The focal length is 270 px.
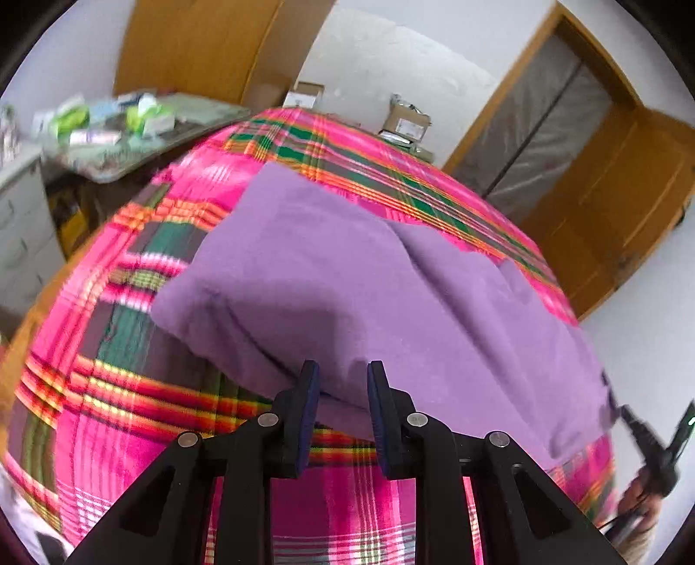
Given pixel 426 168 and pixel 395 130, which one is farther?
pixel 395 130

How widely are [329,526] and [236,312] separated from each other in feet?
0.376

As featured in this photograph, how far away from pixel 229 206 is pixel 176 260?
0.236 feet

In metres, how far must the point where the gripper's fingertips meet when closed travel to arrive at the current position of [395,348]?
0.029

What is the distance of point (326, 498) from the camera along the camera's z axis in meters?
0.104

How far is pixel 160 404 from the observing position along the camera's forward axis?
3.84 inches

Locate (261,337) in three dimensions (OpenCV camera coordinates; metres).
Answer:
(-0.040, 0.018, 0.120)

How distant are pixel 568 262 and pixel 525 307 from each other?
136.6cm

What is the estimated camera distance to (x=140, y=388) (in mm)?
96

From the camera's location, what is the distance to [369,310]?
0.477 ft

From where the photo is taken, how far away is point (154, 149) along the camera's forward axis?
0.398 metres

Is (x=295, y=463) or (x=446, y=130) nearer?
(x=295, y=463)

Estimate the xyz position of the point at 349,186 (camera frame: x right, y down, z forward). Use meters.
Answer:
(0.004, -0.135, 0.303)

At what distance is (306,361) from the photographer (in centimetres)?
10.7

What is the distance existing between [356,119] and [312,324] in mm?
1445

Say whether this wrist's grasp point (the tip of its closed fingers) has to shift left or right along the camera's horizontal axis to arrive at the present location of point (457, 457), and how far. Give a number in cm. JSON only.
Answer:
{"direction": "right", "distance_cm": 3.0}

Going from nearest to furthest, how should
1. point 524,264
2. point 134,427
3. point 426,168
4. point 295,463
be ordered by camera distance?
point 295,463 < point 134,427 < point 524,264 < point 426,168

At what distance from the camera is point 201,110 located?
59.1cm

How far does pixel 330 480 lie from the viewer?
11.2cm

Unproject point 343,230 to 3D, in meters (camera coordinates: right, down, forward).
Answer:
(-0.002, -0.046, 0.177)

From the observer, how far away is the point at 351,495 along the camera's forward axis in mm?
110

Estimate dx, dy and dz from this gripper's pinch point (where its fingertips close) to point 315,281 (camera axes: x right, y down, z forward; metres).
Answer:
(-0.016, -0.044, 0.008)

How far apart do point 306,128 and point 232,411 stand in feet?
1.336

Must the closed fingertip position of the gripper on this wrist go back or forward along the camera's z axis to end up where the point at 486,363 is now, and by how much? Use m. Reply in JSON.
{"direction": "forward", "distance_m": 0.039}

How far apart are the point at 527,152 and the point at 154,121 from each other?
1.993 meters

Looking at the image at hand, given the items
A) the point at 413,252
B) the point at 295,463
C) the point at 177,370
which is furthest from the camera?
the point at 413,252

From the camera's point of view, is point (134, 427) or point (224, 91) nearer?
point (134, 427)
